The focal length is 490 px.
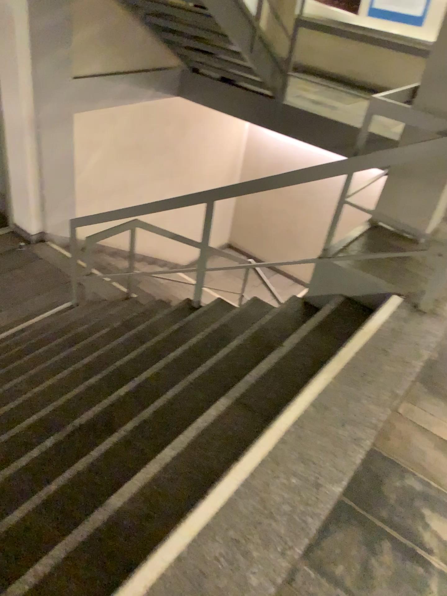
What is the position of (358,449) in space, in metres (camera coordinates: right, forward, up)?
(0.49, 1.79, -0.57)

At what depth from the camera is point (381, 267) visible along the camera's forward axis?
298cm

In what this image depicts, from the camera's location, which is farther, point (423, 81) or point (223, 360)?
point (423, 81)

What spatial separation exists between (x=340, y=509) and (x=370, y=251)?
1.88 metres

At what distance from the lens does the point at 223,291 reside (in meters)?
3.81

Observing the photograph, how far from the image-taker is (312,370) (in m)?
2.28

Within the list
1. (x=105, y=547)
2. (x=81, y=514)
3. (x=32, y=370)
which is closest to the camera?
(x=105, y=547)

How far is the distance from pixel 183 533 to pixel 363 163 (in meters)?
1.92

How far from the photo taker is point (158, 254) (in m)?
4.98

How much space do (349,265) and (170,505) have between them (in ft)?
6.02

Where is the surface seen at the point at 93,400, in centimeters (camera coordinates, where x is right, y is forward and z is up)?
(-68, 256, -57)

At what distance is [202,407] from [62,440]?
2.15 ft

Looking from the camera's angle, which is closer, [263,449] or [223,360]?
[263,449]

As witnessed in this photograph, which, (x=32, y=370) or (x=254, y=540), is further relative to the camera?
(x=32, y=370)

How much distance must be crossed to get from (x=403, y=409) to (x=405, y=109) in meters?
1.52

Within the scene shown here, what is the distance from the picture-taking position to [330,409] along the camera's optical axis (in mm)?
1942

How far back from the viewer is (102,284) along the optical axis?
477 cm

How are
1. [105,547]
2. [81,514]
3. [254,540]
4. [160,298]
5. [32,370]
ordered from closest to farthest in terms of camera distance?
1. [254,540]
2. [105,547]
3. [81,514]
4. [32,370]
5. [160,298]

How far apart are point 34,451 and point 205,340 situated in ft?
3.75

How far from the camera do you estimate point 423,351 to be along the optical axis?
7.52 ft

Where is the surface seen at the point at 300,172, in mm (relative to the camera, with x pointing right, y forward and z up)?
(451, 2855, 693)

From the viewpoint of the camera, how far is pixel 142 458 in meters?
1.96

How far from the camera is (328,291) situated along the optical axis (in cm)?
289
